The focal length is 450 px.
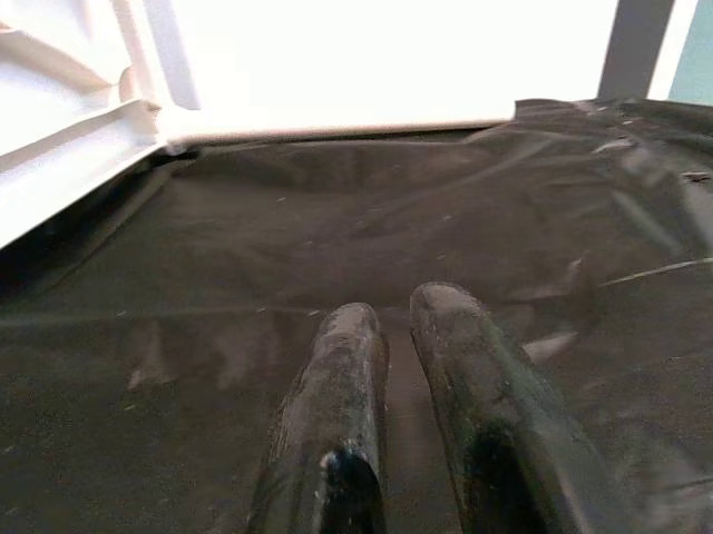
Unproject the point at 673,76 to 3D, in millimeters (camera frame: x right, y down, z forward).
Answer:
(377, -223, 537)

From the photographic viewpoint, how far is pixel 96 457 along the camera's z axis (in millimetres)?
157

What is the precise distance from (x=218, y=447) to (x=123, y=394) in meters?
0.051

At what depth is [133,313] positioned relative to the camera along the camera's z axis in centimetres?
23.0

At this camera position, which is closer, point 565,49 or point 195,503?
point 195,503

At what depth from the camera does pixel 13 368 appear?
7.47 inches

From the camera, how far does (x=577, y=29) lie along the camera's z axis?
20.37 inches

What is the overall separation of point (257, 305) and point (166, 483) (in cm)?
10.1

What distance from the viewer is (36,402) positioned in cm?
17.5

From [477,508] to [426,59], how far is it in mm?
538

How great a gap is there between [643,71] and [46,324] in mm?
642

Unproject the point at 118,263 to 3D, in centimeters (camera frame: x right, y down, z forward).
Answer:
(-14.5, 0.0, 27.3)

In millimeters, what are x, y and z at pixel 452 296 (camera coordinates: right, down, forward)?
(18, 6, 85)

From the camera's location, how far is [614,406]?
0.175m

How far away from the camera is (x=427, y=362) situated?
7.6 centimetres

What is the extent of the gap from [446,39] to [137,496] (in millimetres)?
525

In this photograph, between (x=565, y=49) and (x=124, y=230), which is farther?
(x=565, y=49)

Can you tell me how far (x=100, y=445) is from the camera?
162 millimetres

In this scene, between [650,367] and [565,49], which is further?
[565,49]

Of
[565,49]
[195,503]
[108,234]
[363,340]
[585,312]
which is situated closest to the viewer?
[363,340]

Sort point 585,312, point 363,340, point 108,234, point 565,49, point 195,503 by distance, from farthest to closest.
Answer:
1. point 565,49
2. point 108,234
3. point 585,312
4. point 195,503
5. point 363,340

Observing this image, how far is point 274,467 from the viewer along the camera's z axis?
56mm
